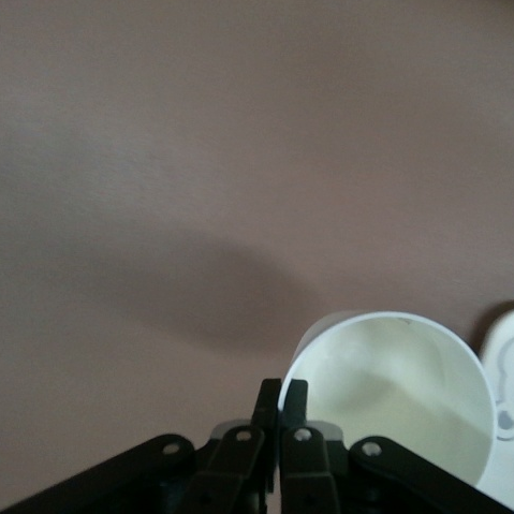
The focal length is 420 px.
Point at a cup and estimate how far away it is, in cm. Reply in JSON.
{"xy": [393, 375], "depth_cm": 20.8}
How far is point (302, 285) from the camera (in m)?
0.299
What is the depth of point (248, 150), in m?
0.293
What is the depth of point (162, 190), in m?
0.294
